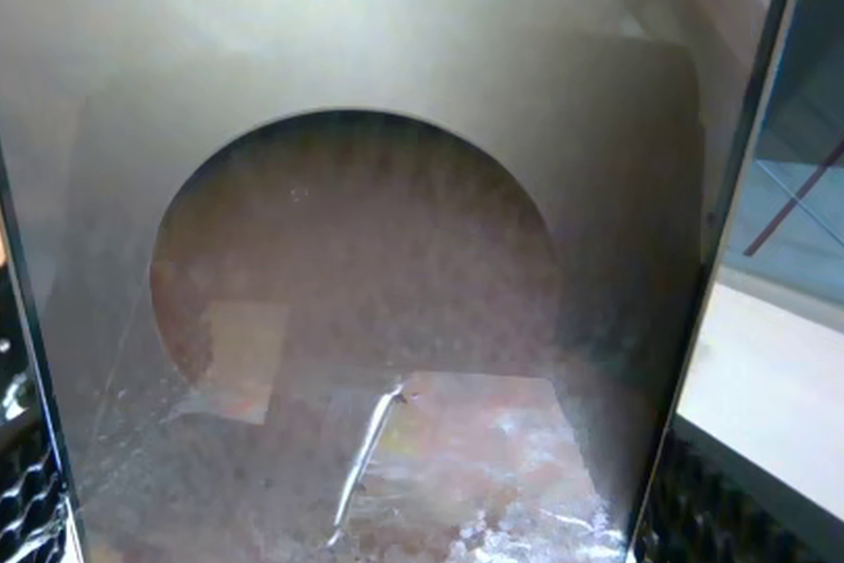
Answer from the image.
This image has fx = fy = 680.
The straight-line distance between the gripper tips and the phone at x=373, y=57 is 5.6 cm.
